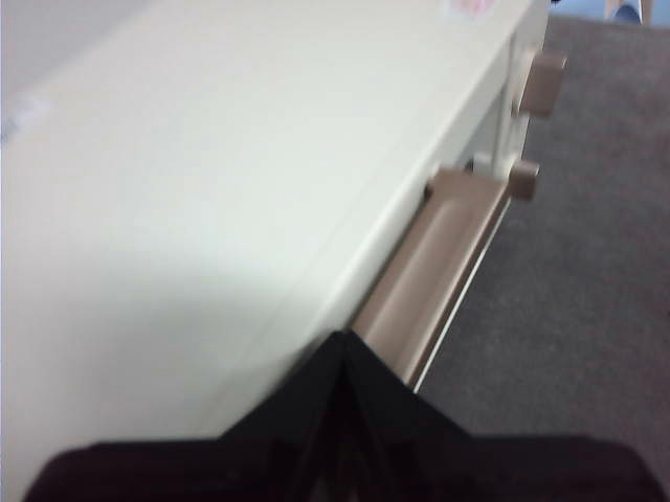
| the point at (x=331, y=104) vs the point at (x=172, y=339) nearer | the point at (x=172, y=339) |
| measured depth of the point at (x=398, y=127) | 6.8 inches |
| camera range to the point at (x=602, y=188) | 16.1 inches |
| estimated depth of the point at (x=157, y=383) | 5.0 inches |
